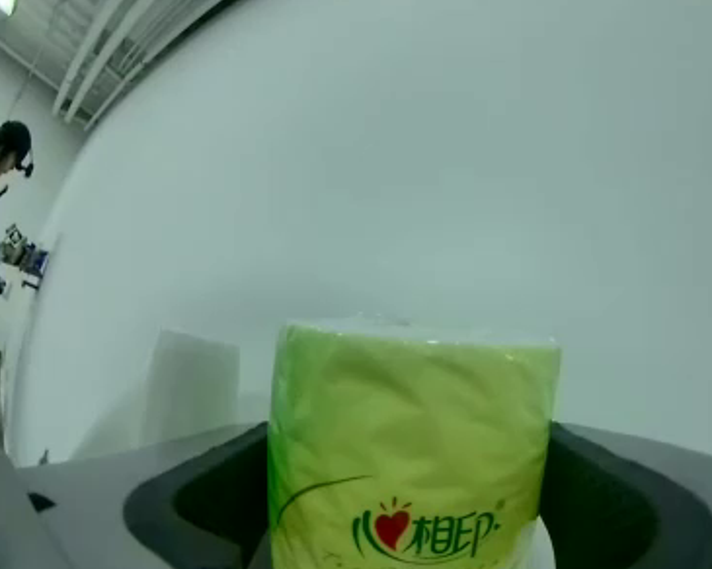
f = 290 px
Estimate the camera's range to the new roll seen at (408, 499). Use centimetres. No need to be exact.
5 centimetres.
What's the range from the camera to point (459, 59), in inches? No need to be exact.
9 inches.
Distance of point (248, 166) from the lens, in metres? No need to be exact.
0.33 metres.
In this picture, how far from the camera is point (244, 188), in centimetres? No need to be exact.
31 centimetres.
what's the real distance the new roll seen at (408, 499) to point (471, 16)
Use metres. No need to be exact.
0.43 metres.
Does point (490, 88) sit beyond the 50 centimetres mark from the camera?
No.
